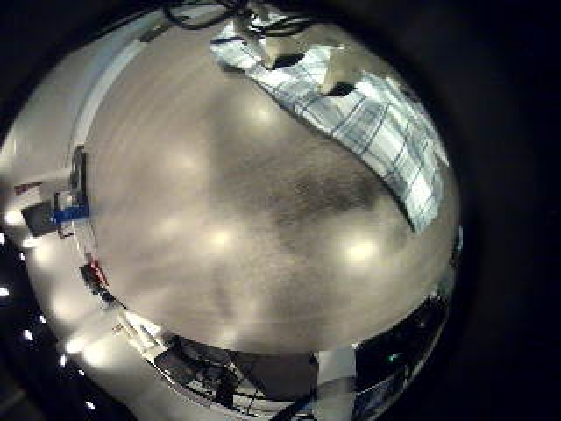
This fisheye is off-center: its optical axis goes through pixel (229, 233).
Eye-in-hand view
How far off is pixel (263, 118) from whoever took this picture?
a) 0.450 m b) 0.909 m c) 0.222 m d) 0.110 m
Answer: d
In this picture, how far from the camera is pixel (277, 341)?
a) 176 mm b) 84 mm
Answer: a
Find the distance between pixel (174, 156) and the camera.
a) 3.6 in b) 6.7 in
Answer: b
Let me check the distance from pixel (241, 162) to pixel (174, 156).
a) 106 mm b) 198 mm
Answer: a
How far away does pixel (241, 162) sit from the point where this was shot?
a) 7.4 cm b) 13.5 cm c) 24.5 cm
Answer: b
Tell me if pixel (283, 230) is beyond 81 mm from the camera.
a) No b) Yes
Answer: b
